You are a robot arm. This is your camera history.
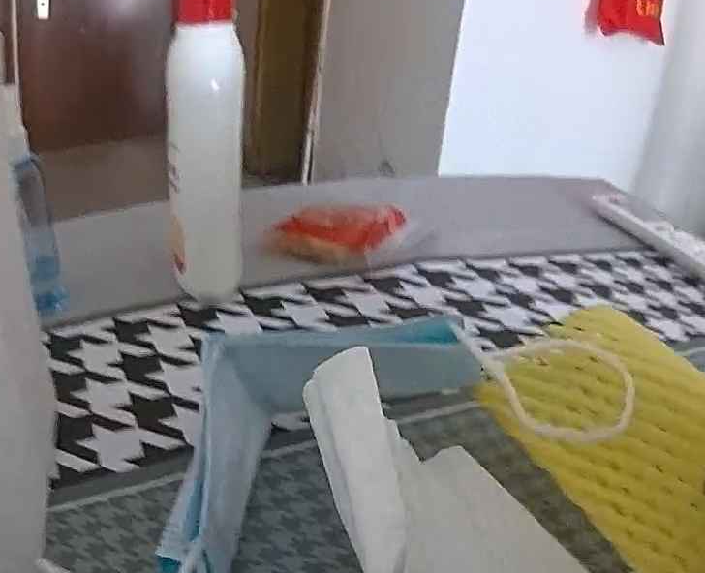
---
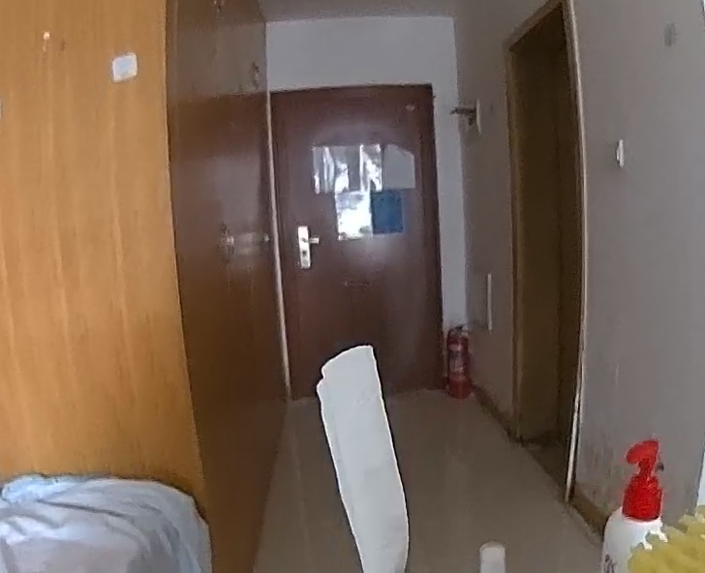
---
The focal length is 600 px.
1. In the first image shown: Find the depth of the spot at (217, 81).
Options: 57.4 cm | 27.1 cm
27.1 cm
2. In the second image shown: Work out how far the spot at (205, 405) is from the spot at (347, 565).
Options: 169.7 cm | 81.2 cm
81.2 cm
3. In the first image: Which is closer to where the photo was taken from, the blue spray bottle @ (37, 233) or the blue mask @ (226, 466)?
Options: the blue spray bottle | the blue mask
the blue mask
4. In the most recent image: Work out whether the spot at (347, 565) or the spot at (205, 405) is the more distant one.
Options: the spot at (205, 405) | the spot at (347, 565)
the spot at (347, 565)
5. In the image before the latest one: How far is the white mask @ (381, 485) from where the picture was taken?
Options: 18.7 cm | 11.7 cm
11.7 cm
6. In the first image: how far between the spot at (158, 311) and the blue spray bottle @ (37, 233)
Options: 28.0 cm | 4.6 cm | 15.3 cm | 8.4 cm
8.4 cm
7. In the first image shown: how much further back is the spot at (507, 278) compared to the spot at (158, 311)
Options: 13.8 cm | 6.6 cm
6.6 cm
